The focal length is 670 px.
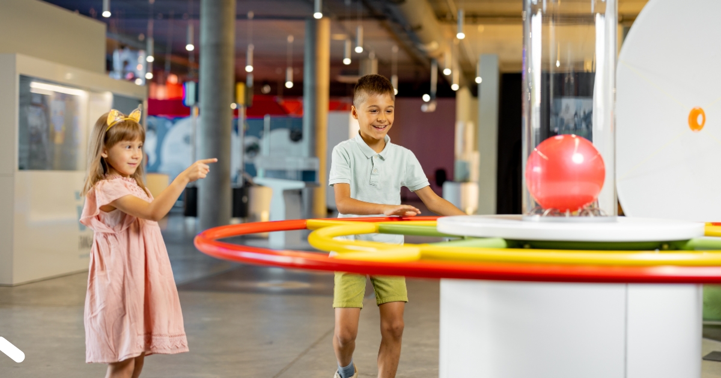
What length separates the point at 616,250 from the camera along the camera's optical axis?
71.6 inches

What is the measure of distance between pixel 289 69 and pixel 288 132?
278 cm

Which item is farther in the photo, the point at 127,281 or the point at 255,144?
the point at 255,144

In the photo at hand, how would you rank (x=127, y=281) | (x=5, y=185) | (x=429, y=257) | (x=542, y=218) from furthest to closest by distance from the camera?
(x=5, y=185), (x=127, y=281), (x=542, y=218), (x=429, y=257)

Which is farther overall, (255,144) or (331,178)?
(255,144)

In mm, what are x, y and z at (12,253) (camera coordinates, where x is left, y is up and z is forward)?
(3469, -644, 6711)

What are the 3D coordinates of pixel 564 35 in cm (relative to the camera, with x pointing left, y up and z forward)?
(-67, 51, 222)

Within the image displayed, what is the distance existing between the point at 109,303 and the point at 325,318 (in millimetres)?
2837

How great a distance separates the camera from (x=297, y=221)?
2396 mm

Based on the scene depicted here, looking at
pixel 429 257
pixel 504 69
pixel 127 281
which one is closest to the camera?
pixel 429 257

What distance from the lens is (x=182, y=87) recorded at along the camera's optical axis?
24609 millimetres

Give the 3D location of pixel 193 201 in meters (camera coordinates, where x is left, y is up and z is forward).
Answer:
(3.56, -0.28, 14.38)

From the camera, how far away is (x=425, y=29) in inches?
620

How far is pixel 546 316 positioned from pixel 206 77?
11796mm

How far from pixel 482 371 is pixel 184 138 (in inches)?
804

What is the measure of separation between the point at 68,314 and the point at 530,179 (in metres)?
4.45

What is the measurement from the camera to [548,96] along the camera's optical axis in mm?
2221

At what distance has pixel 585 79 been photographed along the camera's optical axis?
7.13 feet

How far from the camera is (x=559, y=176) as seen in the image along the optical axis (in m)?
1.99

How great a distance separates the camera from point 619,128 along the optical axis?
549 centimetres

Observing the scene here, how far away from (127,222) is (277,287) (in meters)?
4.23

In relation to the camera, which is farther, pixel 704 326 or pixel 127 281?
pixel 704 326

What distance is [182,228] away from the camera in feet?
45.0
